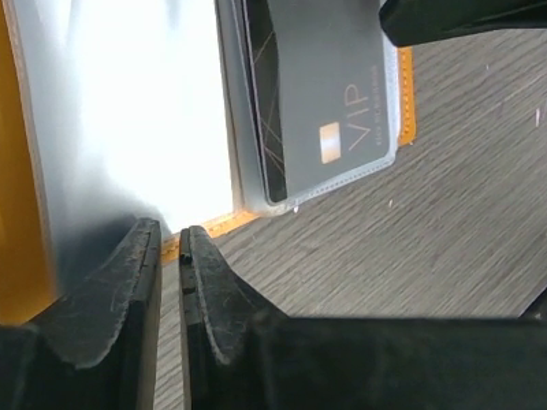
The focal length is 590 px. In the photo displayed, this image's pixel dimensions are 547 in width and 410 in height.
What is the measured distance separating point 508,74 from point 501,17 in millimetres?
120

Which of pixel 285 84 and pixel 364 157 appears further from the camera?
pixel 364 157

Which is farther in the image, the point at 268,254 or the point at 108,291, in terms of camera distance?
the point at 268,254

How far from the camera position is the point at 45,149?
0.399 feet

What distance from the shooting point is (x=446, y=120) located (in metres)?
0.241

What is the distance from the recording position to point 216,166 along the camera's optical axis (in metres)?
0.156

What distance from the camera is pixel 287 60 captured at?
15.6cm

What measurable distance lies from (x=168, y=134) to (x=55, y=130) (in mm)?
30

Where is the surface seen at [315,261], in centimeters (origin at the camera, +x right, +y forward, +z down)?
(1.3, 20.3, 1.9)

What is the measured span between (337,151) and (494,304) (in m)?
0.162

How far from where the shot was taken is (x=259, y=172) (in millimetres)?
161

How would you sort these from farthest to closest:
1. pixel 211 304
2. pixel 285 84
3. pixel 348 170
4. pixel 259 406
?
pixel 348 170
pixel 285 84
pixel 211 304
pixel 259 406

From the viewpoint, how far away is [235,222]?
169 millimetres

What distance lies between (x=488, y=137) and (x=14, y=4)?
0.211 meters

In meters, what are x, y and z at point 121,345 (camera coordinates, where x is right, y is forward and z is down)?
(-0.019, 0.073, 0.017)

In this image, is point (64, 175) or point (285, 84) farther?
point (285, 84)

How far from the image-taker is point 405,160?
0.744ft

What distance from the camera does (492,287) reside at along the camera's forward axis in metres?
0.295

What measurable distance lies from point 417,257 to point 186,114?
13.3 centimetres

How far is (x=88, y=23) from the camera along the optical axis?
12.2 centimetres

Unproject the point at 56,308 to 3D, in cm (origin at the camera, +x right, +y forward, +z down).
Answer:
(-3.3, 8.7, 1.6)

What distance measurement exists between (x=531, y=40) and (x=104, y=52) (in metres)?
0.215

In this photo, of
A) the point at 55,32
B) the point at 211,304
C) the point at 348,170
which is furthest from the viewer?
the point at 348,170
